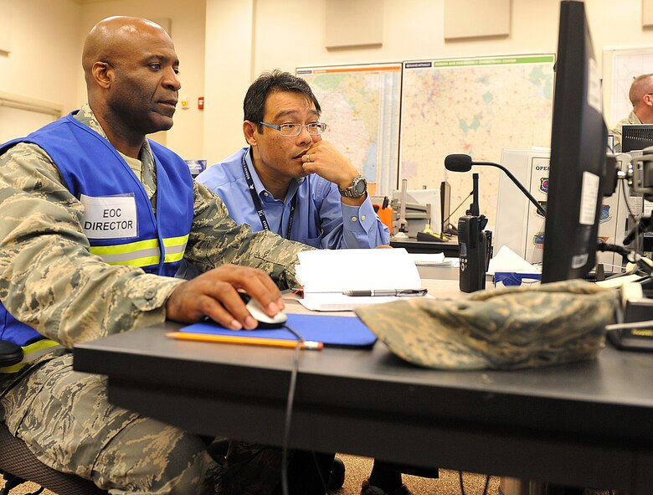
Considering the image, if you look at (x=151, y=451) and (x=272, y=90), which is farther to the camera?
(x=272, y=90)

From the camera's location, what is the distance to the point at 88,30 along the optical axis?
6.21 meters

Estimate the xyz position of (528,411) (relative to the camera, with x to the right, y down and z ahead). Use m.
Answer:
(0.16, 0.13, 0.47)

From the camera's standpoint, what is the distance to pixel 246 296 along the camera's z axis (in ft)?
2.48

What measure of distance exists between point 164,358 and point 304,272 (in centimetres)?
59

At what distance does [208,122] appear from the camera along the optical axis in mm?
5516

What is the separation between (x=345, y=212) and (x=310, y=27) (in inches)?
156

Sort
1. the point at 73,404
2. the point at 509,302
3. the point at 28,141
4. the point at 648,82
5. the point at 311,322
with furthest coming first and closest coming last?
the point at 648,82
the point at 28,141
the point at 73,404
the point at 311,322
the point at 509,302

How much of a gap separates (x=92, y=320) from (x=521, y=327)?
56 centimetres

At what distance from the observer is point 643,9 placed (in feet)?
14.7

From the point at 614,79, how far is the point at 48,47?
5.32 metres

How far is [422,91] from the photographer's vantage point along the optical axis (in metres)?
5.04

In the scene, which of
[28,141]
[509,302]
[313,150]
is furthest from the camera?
[313,150]

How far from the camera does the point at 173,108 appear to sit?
1.51 meters

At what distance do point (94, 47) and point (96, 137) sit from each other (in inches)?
12.0

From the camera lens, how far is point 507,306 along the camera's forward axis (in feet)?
1.70

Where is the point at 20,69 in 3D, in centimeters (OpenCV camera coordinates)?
(-295, -172, 567)

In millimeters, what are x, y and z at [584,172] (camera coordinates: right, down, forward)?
(311, -91, 708)

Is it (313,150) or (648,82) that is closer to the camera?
(313,150)

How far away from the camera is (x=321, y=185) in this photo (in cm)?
209

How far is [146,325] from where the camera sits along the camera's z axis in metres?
0.77

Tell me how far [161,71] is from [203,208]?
0.35 m

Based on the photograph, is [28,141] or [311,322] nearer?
[311,322]
